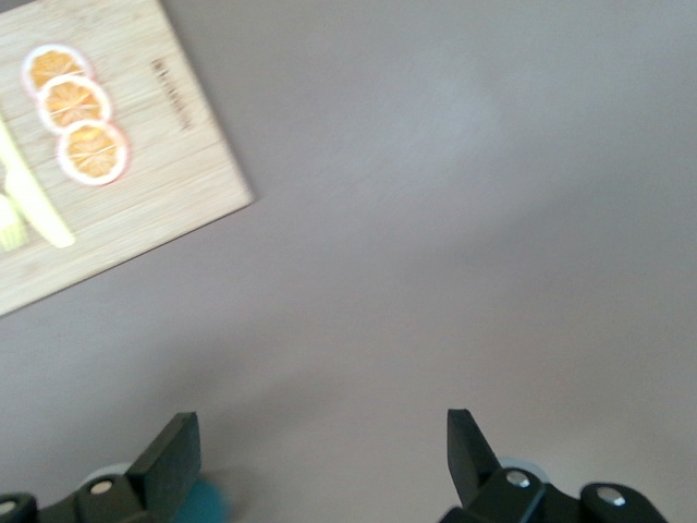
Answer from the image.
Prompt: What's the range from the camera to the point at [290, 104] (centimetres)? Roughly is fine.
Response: 42 centimetres.

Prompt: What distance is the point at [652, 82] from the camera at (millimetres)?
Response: 474 millimetres.

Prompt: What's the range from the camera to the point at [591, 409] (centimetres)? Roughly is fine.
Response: 49 centimetres.

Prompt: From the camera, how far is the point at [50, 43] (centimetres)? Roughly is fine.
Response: 37 centimetres.

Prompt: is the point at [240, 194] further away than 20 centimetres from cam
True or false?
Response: True.

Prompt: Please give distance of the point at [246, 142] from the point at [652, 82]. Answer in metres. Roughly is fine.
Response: 0.46 metres.

